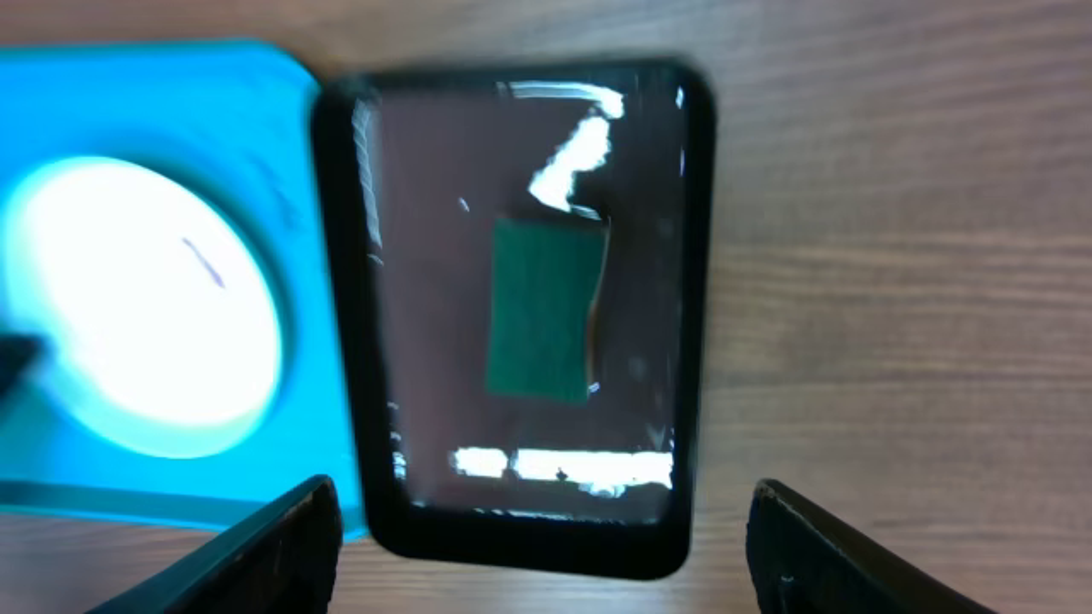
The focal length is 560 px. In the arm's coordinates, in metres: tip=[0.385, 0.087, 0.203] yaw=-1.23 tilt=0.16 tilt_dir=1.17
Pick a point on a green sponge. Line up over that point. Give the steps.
Green sponge: pixel (548, 254)
Where the gripper would land: (589, 258)
Offset right in the image ≈ -0.020 m
Offset up in the image ≈ 0.002 m
Image right, in the arm's axes = (cos(yaw), sin(yaw)) = (cos(-1.23), sin(-1.23)) = (0.334, -0.942)
Image up, in the arm's axes = (-sin(yaw), cos(yaw)) = (0.942, 0.334)
Move = offset right × image right + offset up × image up = -0.020 × (0.334, -0.942) + 0.002 × (0.942, 0.334) = (-0.005, 0.020) m
New position = tip + move = (0.385, 0.087) + (-0.005, 0.020) = (0.380, 0.107) m
Length of the move = √((-0.005)² + 0.020²) = 0.021 m
Lined up before moving (within 0.02 m)? 0.021 ≥ 0.02, so no
